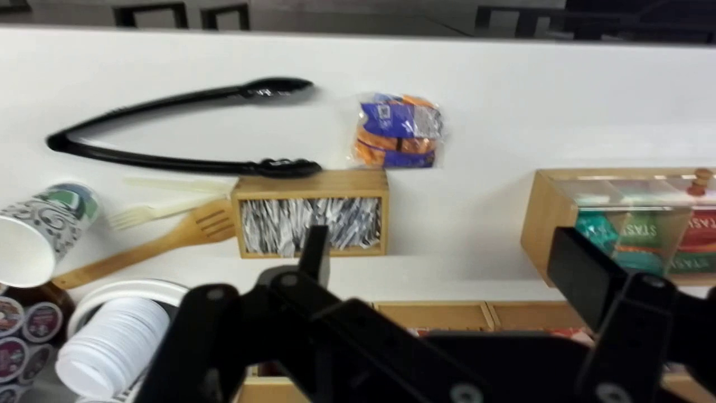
Who is nearer to the camera, the spot at [678, 227] or the spot at [400, 345]? Answer: The spot at [400, 345].
From where this photo was taken, how far away is the spot at [290, 145]? Roughly is fine. Answer: 49 cm.
Not the pixel distance, the real one: how far is the spot at [194, 254] from the spot at [699, 69]? Roughly is fine. Answer: 64 cm.
